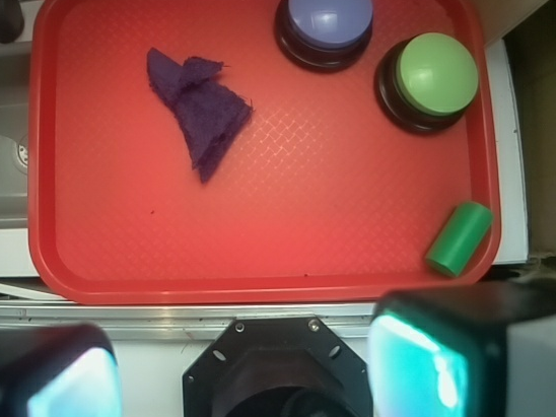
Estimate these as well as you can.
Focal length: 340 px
**Question:** Calculate the distance from the red plastic tray at column 273, row 261 to the dark purple terry cloth rag at column 198, row 109. Answer in a sentence.
**Answer:** The distance from the red plastic tray to the dark purple terry cloth rag is 14.4 centimetres.

**Question:** Calculate the distance from the green dome at column 434, row 75 to the lavender-blue dome at column 325, row 12. Answer in a sentence.
**Answer:** The distance from the green dome at column 434, row 75 to the lavender-blue dome at column 325, row 12 is 10.6 centimetres.

**Question:** What is the longest dimension of the small green cylinder? Answer in a sentence.
**Answer:** The object referred to as the small green cylinder is roughly 6.8 centimetres long.

**Question:** Does the small green cylinder measure less than 1 centimetre from side to side?
**Answer:** no

